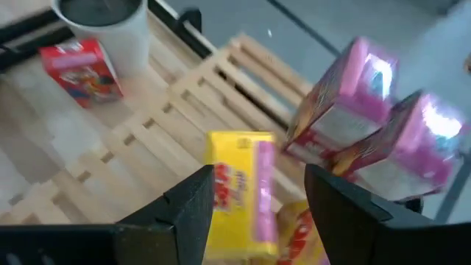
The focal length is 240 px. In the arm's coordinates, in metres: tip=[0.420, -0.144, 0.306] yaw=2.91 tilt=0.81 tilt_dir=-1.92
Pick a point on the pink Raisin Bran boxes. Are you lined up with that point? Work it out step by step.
Pink Raisin Bran boxes: pixel (345, 103)
Going straight down, the gripper lands at: (249, 192)
Offset right in the image ≈ 0.065 m
Offset up in the image ≈ 0.060 m
Image right, in the arm's axes = (cos(yaw), sin(yaw)) = (cos(2.91), sin(2.91)) = (-0.973, 0.230)
Image up, in the arm's axes = (-sin(yaw), cos(yaw)) = (-0.230, -0.973)
Move = offset right · image right + offset up · image up = 0.065 · (-0.973, 0.230) + 0.060 · (-0.230, -0.973) = (-0.077, -0.043) m
Goal = tip + move = (0.420, -0.144) + (-0.077, -0.043) = (0.343, -0.187) m
Distance to move = √((-0.077)² + (-0.043)²) = 0.088 m
Lined up (within 0.02 m)? 0.088 ≥ 0.02, so no
